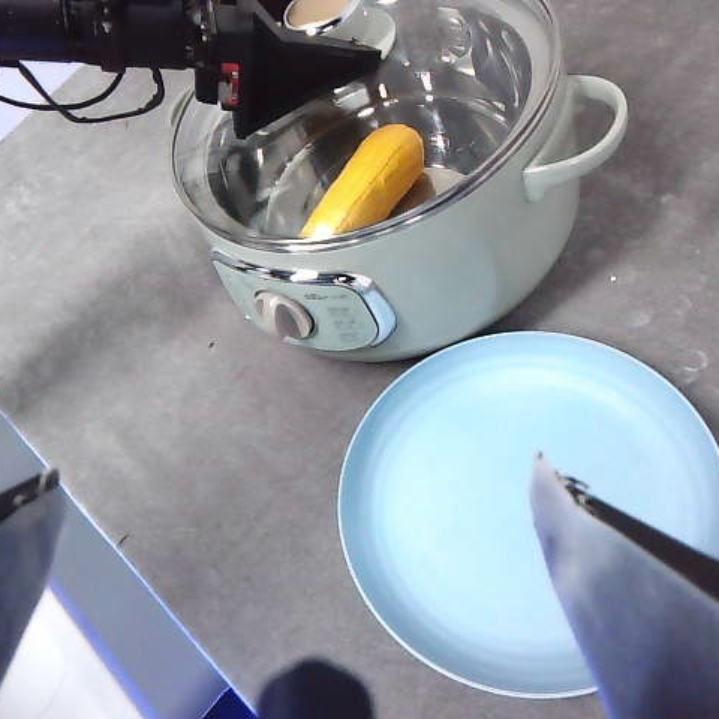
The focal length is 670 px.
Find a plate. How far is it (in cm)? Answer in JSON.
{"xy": [439, 542], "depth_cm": 38.1}
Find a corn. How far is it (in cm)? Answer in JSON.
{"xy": [387, 164], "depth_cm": 44.6}
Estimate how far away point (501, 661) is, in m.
0.338
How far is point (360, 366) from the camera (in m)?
0.467
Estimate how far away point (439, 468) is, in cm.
40.5
